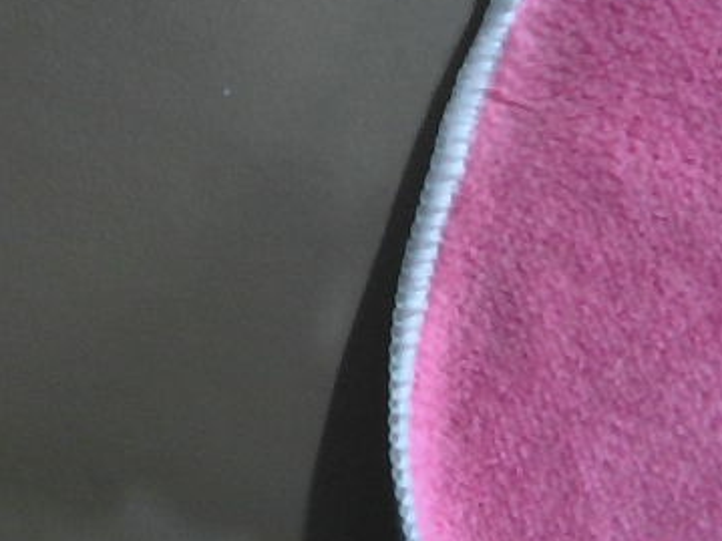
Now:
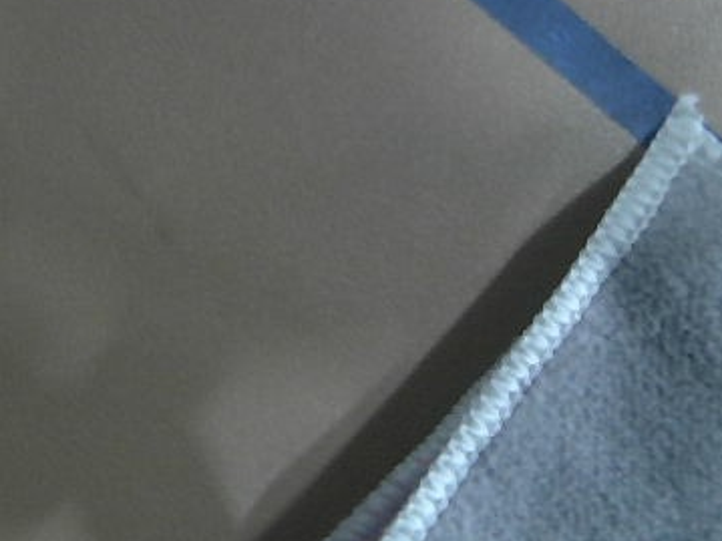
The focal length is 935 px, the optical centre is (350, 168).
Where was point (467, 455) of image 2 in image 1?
out of view
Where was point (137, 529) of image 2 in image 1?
out of view
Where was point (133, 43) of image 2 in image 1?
out of view
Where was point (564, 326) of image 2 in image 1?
out of view
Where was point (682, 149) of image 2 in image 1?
out of view
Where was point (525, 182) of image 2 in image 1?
out of view
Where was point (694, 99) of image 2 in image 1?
out of view
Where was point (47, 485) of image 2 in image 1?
out of view
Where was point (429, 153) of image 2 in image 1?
out of view
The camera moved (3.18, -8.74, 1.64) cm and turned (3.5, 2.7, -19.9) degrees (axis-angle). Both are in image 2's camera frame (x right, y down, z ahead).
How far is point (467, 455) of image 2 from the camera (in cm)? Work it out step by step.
In image 1: out of view, so can't triangulate
Estimated depth: about 16.6 cm
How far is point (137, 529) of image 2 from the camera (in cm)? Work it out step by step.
In image 1: out of view, so can't triangulate
Estimated depth: about 16.0 cm
